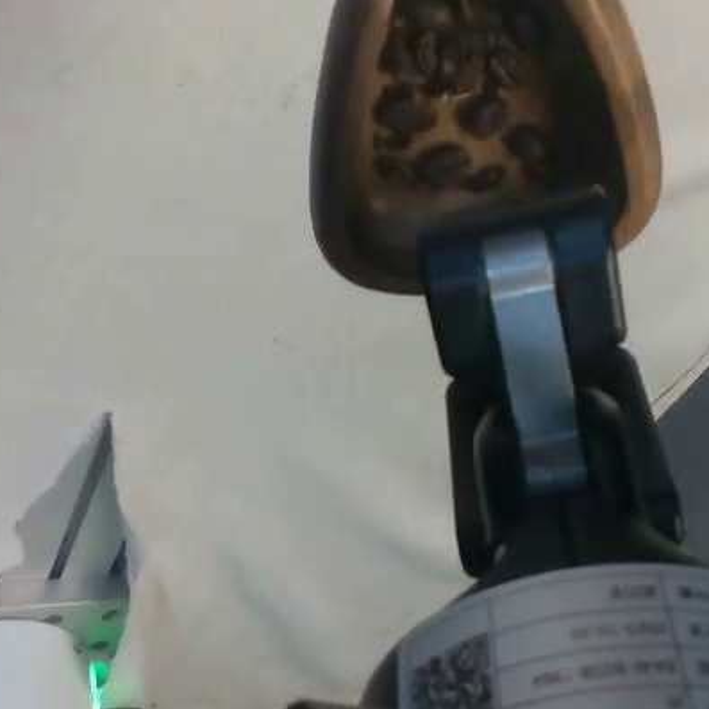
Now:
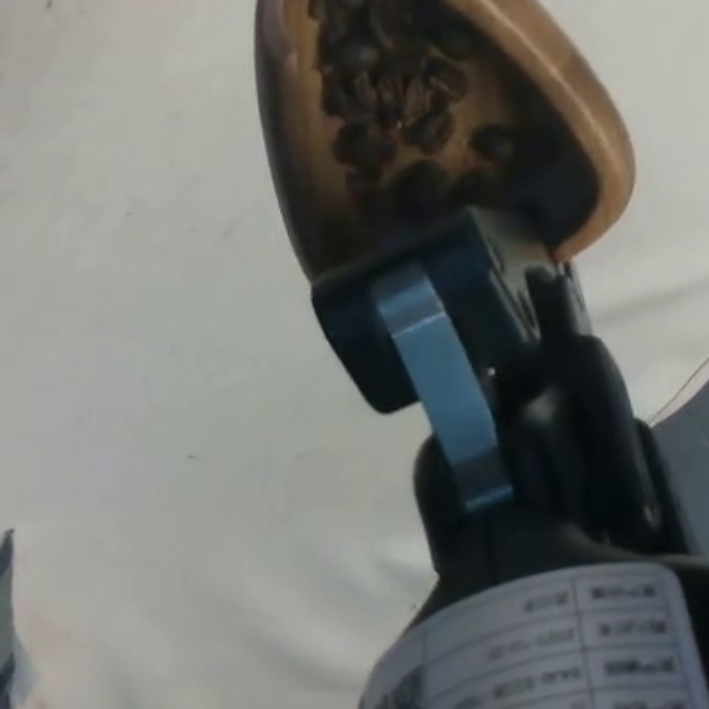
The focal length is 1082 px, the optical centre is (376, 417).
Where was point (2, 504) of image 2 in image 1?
[97, 387]
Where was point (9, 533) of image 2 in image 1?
[108, 415]
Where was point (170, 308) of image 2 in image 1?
[238, 184]
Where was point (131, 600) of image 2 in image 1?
[233, 484]
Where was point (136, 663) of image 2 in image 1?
[245, 545]
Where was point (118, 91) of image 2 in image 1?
out of view
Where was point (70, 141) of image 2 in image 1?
[118, 11]
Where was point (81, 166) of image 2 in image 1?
[131, 38]
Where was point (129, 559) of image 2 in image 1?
[226, 443]
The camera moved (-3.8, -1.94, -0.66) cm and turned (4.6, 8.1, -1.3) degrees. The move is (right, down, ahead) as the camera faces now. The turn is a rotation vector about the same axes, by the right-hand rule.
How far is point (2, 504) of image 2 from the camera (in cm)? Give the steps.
Match in image 1: (97, 387)
Lens distortion: small
With the camera's turn undone = (97, 387) rotated by (-4.6, -8.1, 1.3) degrees = (-74, 466)
Disparity in x = -74 - 2 = -76 px
Pixels from centre = -74 - 376 = -450 px
Depth = (focal length * move right - pixels from centre * move ahead) / disparity = (1082 * (-3.8) - (-450) * (-0.66)) / (-76) = (-4111.6 - 297) / (-76) = -4408.6 / (-76) = 58.0 cm
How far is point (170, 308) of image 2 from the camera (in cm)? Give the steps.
Match in image 1: (238, 184)
Lens distortion: small
With the camera's turn undone = (238, 184) rotated by (-4.6, -8.1, 1.3) degrees = (86, 264)
Disparity in x = 86 - 170 = -84 px
Pixels from centre = 86 - 376 = -290 px
Depth = (focal length * move right - pixels from centre * move ahead) / disparity = (1082 * (-3.8) - (-290) * (-0.66)) / (-84) = (-4111.6 - 191.4) / (-84) = -4303 / (-84) = 51.2 cm
